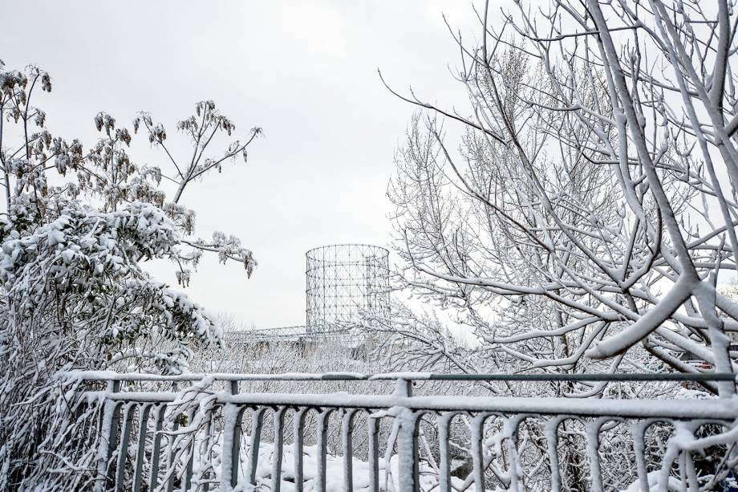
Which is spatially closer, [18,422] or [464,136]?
[18,422]

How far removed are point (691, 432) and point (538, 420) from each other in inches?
199

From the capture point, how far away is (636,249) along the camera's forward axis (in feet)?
12.5

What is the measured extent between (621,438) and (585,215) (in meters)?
4.27

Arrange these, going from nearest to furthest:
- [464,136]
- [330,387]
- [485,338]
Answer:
1. [485,338]
2. [464,136]
3. [330,387]

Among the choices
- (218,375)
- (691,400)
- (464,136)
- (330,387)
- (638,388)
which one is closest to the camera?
(691,400)

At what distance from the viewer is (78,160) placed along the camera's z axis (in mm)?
10148

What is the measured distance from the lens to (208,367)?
16.6m

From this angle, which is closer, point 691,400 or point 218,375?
point 691,400

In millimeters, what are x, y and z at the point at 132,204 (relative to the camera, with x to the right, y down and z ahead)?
(-2375, -419, 5070)

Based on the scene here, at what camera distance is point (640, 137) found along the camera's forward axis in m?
1.50

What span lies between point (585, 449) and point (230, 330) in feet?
54.2

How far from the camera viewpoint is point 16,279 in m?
4.26

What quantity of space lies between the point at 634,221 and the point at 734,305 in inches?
25.6

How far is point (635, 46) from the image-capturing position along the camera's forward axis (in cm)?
217

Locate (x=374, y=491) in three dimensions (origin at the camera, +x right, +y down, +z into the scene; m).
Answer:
(0.02, 1.11, 2.29)

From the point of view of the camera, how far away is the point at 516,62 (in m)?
7.82

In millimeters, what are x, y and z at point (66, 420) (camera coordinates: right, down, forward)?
(-2228, 1284, 3721)

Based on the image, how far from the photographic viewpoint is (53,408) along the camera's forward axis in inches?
149

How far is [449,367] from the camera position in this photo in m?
7.17

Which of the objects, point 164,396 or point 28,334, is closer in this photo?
point 164,396

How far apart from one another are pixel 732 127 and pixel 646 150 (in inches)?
17.0

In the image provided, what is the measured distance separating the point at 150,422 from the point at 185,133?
903 cm
